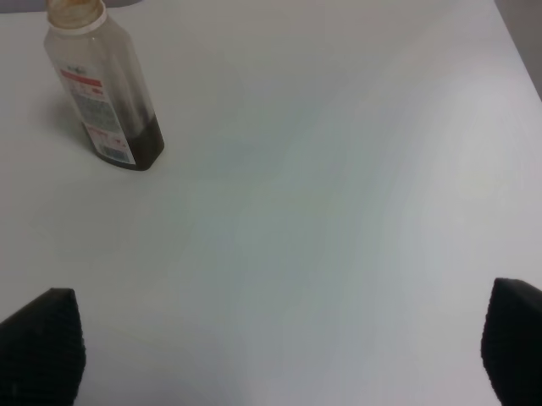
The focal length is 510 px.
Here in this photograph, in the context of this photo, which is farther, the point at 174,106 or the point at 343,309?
the point at 174,106

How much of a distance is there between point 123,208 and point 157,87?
0.484 feet

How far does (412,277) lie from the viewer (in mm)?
367

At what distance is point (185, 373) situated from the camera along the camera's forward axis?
0.324 metres

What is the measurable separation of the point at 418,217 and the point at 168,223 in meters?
0.193

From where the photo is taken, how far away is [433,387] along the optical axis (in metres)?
0.319

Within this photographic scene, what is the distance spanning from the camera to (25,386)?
94mm

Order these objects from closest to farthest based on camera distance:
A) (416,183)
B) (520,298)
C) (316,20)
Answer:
1. (520,298)
2. (416,183)
3. (316,20)

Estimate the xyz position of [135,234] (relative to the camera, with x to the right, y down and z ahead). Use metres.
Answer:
(-0.104, 0.024, 0.391)

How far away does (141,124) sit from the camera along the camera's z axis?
1.344 feet

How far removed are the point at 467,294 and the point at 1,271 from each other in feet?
1.073

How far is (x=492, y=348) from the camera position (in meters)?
0.119

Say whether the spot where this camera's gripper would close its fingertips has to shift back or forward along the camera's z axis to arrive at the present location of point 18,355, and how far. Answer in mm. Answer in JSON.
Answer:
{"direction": "back", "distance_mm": 29}

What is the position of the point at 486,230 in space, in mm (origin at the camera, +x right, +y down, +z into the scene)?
(161, 20, 393)

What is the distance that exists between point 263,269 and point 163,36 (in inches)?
12.04

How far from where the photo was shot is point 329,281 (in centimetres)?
36.5

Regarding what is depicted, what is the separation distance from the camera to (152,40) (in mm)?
545

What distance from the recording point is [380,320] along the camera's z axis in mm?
347

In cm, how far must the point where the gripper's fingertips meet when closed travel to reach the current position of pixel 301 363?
22.0

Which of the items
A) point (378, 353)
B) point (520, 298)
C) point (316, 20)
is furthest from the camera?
point (316, 20)

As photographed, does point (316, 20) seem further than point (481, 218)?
Yes

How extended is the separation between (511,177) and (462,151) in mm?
44

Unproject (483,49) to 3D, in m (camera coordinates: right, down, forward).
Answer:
(0.215, -0.158, 0.533)

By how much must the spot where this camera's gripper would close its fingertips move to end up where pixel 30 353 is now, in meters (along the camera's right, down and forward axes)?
(-0.047, -0.002, -0.025)

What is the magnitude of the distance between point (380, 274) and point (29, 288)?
246mm

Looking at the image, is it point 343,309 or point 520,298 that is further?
point 343,309

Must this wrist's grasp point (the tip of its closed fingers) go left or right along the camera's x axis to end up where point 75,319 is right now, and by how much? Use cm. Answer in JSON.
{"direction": "left", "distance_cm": 4.6}
